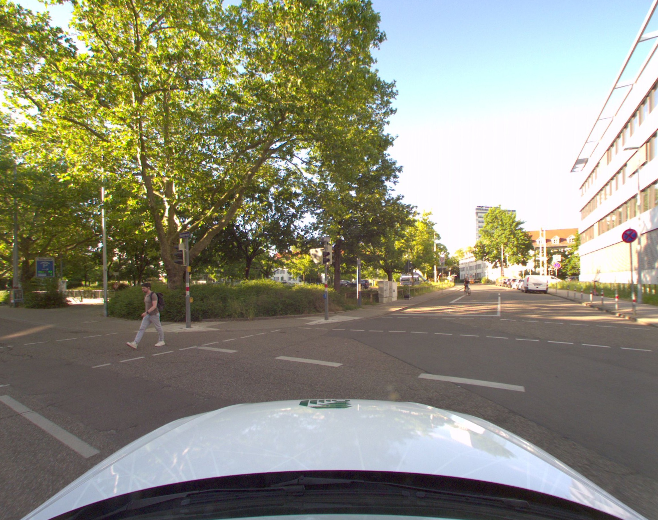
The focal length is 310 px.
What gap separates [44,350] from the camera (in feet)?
24.9

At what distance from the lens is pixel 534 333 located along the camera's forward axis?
8.74m

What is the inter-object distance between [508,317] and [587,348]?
546 centimetres

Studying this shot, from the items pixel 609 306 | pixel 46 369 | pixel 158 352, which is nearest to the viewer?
pixel 46 369

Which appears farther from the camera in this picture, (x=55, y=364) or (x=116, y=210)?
(x=116, y=210)

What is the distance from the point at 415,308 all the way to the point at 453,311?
99.8 inches

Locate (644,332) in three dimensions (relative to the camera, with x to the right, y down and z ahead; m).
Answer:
(9.10, 2.09, 9.10)

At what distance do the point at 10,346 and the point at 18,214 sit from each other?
19629 mm

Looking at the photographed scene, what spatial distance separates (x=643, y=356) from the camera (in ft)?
20.2

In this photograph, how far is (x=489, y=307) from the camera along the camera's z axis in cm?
1643

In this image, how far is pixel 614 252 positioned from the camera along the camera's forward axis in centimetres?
3611

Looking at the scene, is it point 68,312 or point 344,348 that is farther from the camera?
point 68,312

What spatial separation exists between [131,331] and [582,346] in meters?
13.5

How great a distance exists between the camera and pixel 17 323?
44.5 feet

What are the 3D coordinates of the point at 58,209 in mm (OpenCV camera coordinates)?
(-18126, -3304, 20540)

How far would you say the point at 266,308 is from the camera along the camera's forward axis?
1339 centimetres

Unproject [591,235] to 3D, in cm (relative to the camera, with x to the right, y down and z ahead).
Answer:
(3925, -353, 4802)

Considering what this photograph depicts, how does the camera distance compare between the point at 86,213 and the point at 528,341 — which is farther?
the point at 86,213

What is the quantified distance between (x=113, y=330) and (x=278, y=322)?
6.11 m

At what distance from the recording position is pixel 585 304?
758 inches

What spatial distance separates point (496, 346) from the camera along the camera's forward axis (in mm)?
7085

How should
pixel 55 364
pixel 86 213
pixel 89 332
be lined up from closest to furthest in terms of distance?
pixel 55 364, pixel 89 332, pixel 86 213

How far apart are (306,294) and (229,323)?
4.13 m
